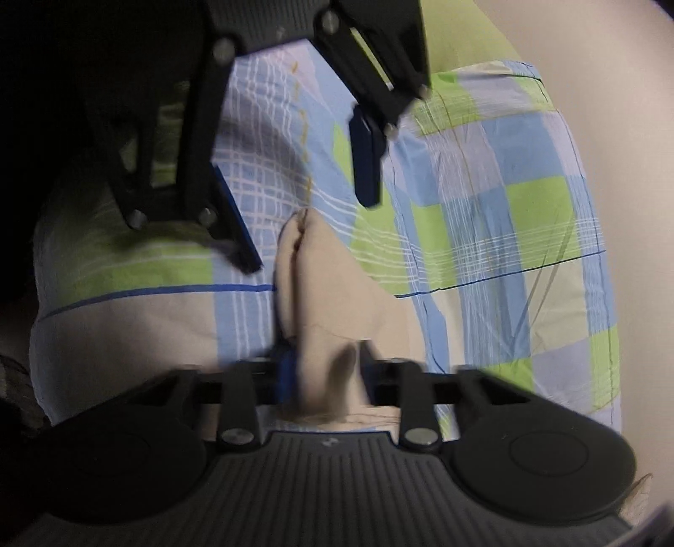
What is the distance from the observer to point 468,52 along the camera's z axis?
1.848 ft

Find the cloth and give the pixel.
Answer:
(333,295)

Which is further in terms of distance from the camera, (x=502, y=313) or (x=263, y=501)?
(x=502, y=313)

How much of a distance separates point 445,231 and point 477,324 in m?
0.187

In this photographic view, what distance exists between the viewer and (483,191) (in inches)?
21.37

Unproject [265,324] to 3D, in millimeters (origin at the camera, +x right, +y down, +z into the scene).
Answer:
(-29, 20, 130)

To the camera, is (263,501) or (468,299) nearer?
(263,501)

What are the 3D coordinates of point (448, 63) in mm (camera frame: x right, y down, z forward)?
(268, -503, 579)

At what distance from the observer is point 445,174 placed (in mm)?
569

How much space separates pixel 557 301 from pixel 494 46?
0.625 metres

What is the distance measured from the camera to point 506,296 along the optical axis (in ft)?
1.719

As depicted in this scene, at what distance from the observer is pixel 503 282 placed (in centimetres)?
52.7

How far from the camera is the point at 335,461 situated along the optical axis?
5.1 centimetres

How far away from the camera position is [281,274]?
0.448ft

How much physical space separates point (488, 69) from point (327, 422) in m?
0.767

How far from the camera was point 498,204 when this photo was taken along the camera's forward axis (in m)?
0.532

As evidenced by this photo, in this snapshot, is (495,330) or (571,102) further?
(571,102)

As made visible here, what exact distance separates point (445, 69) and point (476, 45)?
129mm

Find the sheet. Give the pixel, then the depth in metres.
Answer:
[506, 211], 0.526 metres
